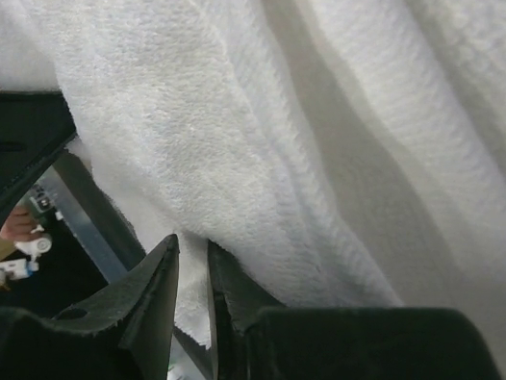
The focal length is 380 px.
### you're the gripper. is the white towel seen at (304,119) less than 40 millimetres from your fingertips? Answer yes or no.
no

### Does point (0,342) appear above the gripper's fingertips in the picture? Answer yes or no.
no

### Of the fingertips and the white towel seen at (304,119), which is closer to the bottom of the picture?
the fingertips

